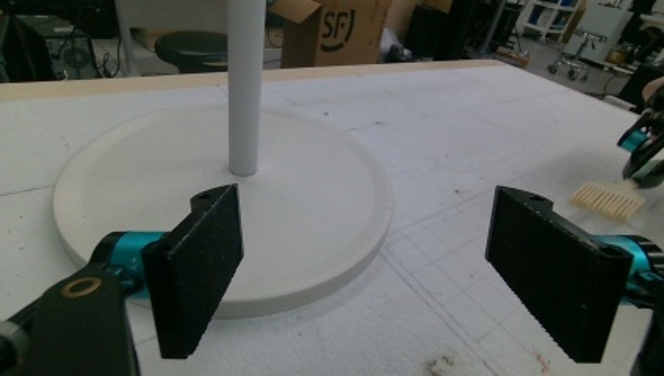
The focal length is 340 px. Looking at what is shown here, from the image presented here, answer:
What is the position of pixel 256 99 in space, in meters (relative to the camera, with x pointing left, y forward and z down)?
(0.045, 0.199, -0.052)

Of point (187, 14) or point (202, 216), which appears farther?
point (187, 14)

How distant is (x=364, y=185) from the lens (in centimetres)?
24.2

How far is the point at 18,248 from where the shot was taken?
6.58 inches

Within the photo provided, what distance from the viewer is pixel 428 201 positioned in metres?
0.259

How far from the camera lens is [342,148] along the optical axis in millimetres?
279

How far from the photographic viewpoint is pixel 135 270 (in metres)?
0.074

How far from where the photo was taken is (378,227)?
8.17 inches

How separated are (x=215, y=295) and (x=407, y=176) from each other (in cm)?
22.4

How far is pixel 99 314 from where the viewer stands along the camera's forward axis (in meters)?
0.052

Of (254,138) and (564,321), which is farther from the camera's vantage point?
(254,138)

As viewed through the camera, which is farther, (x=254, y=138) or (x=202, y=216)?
(x=254, y=138)

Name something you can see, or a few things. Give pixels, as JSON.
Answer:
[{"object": "bristles", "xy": [608, 201]}]

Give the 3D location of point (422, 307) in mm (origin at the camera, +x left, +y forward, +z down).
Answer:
(-48, 180, 63)

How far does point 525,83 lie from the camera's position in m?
0.598

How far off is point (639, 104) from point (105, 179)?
11.688 ft

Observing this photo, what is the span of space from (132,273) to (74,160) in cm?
18.4

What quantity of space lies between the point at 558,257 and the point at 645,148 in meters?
0.270
